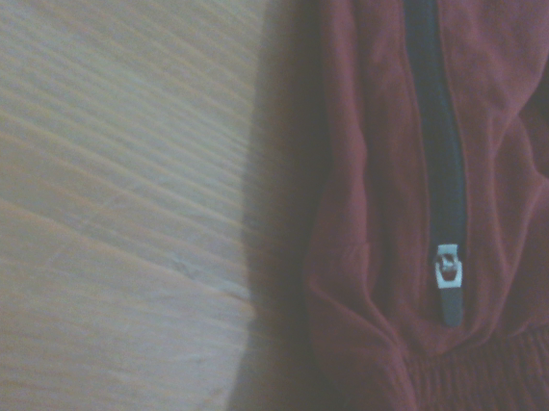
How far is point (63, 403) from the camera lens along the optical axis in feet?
0.36

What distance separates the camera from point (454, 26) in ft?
0.51

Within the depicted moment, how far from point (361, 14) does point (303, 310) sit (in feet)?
0.26

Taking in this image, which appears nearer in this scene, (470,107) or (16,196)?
(16,196)

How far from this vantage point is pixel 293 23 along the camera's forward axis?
15.9cm

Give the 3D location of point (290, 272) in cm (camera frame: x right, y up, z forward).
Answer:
(0.4, -1.7, 14.7)

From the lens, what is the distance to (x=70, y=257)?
113 millimetres

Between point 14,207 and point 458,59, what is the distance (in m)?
0.11

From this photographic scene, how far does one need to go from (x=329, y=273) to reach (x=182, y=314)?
0.112ft

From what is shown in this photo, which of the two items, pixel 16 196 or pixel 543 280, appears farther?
pixel 543 280

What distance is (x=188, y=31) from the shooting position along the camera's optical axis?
137 mm

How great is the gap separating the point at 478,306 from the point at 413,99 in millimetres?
53

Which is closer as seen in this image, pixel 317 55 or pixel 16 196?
pixel 16 196

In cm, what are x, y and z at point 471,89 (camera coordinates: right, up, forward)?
(5.1, 3.0, 15.1)

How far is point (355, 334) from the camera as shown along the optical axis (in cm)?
13.0

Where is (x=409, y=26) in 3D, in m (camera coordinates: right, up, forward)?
(0.035, 0.046, 0.152)

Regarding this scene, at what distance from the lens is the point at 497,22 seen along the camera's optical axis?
6.49 inches

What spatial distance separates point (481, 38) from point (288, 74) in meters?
0.05

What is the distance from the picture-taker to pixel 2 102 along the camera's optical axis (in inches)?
4.27

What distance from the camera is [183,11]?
0.14 meters
